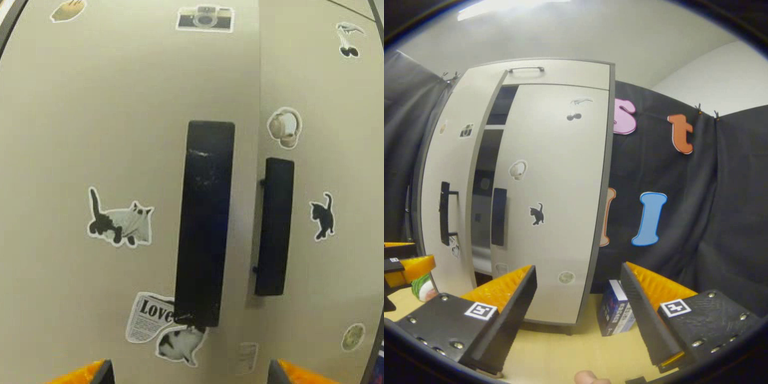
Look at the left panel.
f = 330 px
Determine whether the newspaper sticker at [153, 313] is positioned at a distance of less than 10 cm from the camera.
No
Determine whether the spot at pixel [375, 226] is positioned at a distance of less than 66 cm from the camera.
Yes
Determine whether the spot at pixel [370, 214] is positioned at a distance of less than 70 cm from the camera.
Yes
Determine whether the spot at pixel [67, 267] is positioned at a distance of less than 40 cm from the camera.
Yes
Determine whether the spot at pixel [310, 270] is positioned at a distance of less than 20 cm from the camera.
No
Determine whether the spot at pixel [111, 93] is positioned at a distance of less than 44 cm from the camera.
Yes
